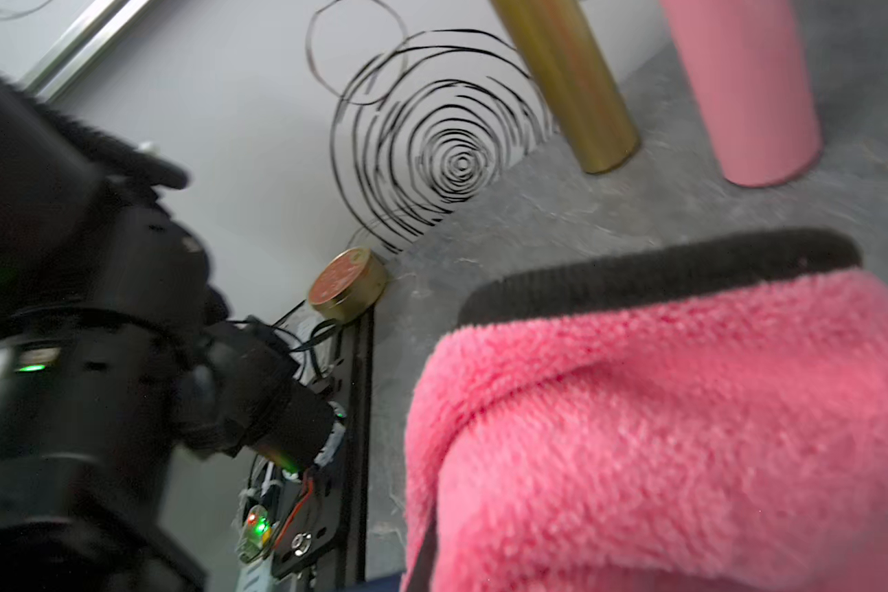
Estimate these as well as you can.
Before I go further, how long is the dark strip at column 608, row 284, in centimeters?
5.4 centimeters
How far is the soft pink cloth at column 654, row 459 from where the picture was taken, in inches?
2.2 inches
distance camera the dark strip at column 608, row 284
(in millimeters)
63 millimeters
